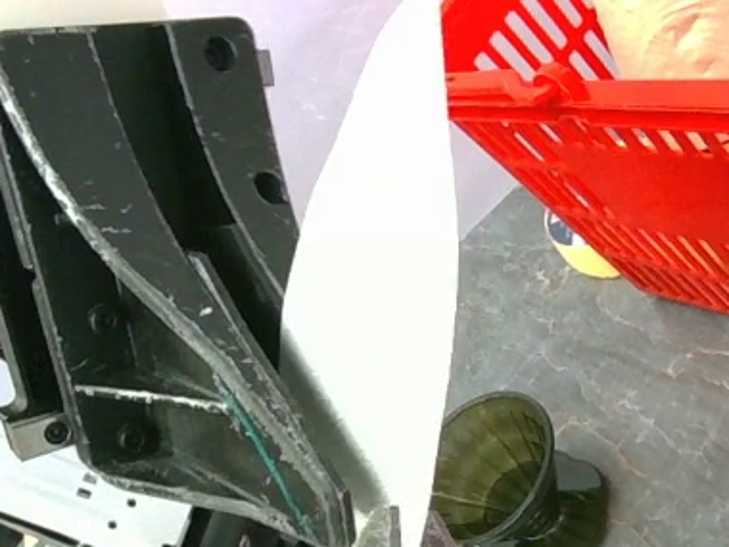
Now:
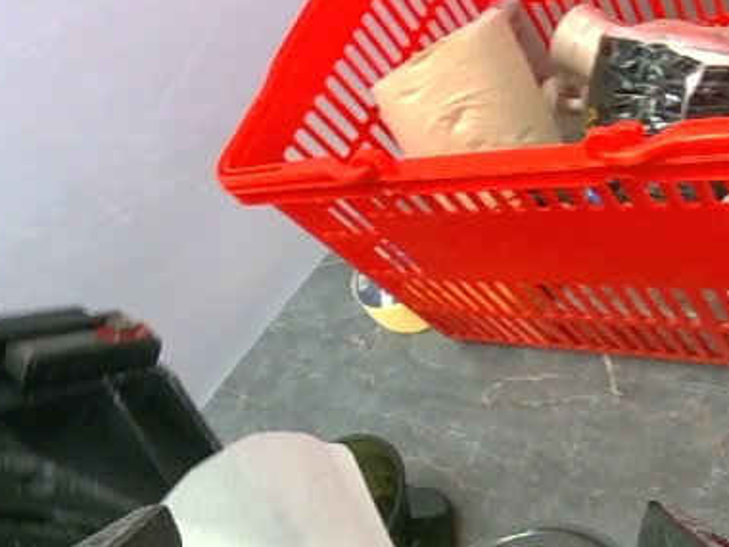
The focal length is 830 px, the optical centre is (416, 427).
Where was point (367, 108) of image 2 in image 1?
[583, 10]
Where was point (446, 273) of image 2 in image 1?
[641, 221]
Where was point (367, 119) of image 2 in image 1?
[581, 24]
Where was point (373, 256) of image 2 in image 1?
[559, 190]
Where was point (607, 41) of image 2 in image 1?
out of view
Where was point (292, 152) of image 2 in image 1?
[484, 59]
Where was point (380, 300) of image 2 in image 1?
[570, 237]
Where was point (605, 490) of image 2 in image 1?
out of view
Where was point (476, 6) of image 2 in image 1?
out of view
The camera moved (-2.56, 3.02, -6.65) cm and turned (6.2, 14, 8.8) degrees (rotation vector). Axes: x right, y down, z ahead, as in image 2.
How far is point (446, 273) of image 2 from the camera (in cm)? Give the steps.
Same point in image 1: (641, 221)
Lens distortion: small
Without the rotation = (641, 221) rotated by (-6.2, -14, -8.8) degrees = (406, 304)
Disparity in x = 406 - 446 = -40 px
Pixels from centre = 406 - 416 = -10 px
Depth = (focal length · move right - pixels from centre · move ahead) / disparity = (830 · (-2.56) - (-10) · (-6.65)) / (-40) = (-2124.8 - 66.5) / (-40) = -2191.3 / (-40) = 54.8 cm
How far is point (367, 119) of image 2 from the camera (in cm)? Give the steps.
Same point in image 1: (581, 24)
Lens distortion: small
Without the rotation = (581, 24) rotated by (-6.2, -14, -8.8) degrees = (321, 129)
Disparity in x = 321 - 367 = -46 px
Pixels from centre = 321 - 416 = -95 px
Depth = (focal length · move right - pixels from centre · move ahead) / disparity = (830 · (-2.56) - (-95) · (-6.65)) / (-46) = (-2124.8 - 631.75) / (-46) = -2756.55 / (-46) = 59.9 cm
